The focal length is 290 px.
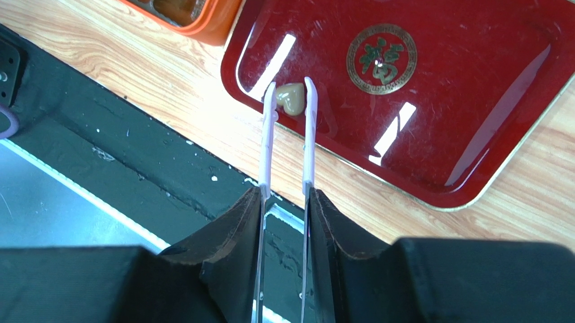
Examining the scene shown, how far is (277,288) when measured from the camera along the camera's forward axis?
0.299 m

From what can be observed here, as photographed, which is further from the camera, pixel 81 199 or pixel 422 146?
pixel 81 199

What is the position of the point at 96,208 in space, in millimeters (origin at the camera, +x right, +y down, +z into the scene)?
(-215, 56, 330)

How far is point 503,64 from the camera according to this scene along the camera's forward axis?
0.218 meters

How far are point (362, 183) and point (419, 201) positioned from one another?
0.050 metres

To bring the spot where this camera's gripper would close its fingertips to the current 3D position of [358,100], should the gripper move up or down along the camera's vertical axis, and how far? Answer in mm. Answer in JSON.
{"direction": "up", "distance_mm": 68}

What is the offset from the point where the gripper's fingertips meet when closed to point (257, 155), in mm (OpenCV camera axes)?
(-25, -21, 130)

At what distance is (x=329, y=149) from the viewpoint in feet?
0.820

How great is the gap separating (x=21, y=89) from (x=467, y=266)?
43.5 centimetres

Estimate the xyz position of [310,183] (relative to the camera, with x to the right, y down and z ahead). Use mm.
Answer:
(13, 12, 145)

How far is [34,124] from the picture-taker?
32.5 centimetres

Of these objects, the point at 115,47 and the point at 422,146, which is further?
the point at 115,47

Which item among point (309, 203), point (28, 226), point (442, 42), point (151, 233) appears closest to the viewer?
point (309, 203)

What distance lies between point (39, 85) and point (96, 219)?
0.160m

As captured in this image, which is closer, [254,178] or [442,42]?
[442,42]

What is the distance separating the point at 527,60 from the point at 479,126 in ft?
0.183

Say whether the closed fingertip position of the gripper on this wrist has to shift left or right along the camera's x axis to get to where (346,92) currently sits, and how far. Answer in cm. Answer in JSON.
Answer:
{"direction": "right", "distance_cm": 5.4}

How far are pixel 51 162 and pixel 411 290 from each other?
410mm

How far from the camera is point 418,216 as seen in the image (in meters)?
0.258

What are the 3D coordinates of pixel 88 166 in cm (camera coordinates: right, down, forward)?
(-21.7, 0.7, 31.9)

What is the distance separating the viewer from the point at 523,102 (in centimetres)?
21.9

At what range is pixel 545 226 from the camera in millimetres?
236

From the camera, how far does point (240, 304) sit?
8.0 cm

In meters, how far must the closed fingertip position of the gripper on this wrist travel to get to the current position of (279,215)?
0.141

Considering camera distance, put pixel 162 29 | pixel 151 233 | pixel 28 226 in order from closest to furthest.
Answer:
pixel 162 29, pixel 151 233, pixel 28 226

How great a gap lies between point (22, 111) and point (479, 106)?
0.461 metres

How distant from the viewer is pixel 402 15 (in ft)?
0.741
